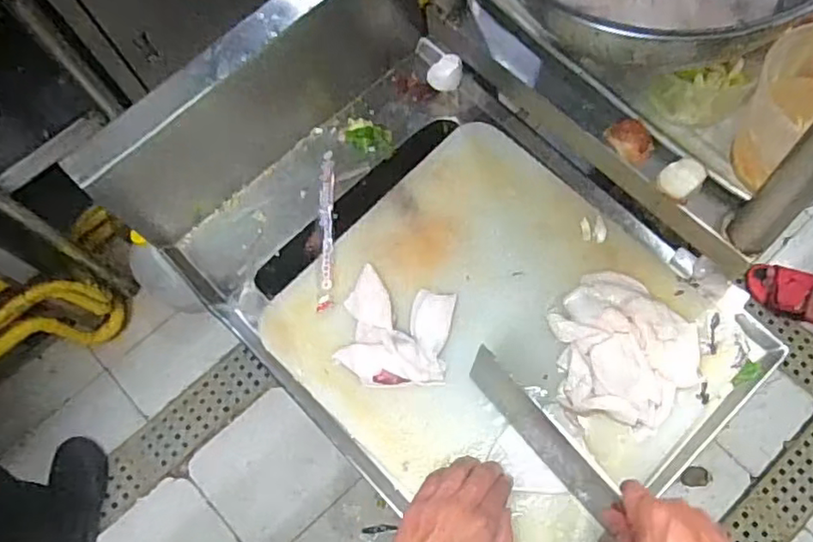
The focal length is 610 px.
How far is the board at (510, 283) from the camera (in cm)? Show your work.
Edges: (388, 192), (653, 475)
Actual size ≈ 39.3 cm
Size in pixels = √((653 - 388)² + (475 - 192)²) = 388 px
Distance from the camera = focal length × actual size / size in pixels = 610 × 39.3 / 388 = 61.8 cm
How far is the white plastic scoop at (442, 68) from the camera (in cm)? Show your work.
Edges: (431, 39), (431, 88)
Actual size ≈ 5.8 cm
Size in pixels = 88 - 39 = 49 px
Distance from the camera = focal length × actual size / size in pixels = 610 × 5.8 / 49 = 72.2 cm
